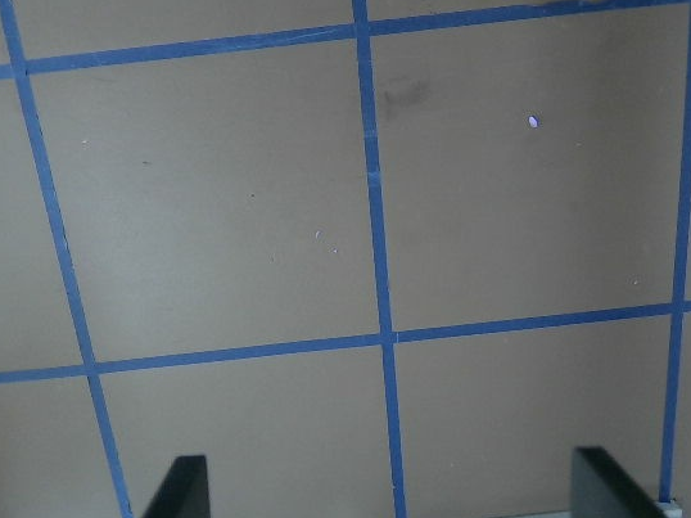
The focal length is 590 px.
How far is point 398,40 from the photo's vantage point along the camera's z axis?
41.3 centimetres

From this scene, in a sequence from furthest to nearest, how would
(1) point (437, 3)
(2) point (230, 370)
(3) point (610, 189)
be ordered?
(2) point (230, 370) > (3) point (610, 189) > (1) point (437, 3)

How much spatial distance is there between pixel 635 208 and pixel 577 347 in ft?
0.40

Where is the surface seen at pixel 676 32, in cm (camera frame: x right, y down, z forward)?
(23.4, -16.0, 41.6)

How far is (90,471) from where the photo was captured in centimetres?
52.1

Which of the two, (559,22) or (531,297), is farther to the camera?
(531,297)

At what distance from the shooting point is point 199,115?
1.398ft

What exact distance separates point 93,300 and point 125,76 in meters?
0.18

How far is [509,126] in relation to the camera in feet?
1.43

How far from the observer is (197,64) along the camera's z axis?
415mm

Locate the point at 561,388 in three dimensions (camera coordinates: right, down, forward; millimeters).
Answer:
(183, 110, 506)

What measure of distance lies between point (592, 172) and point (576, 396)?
7.57 inches

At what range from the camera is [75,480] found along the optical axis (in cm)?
52.3

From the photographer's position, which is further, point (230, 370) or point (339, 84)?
point (230, 370)

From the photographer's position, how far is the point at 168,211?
44.9 cm

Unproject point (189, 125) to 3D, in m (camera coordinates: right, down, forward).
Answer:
(-0.113, -0.097, 0.428)

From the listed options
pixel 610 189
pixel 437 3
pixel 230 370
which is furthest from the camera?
pixel 230 370

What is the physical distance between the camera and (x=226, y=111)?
426 mm

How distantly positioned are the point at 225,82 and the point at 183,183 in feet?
0.27

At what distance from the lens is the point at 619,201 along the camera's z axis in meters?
0.46

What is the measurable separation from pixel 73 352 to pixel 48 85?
0.692ft

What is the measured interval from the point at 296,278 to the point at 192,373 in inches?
4.76

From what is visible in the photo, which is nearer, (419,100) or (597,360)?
(419,100)
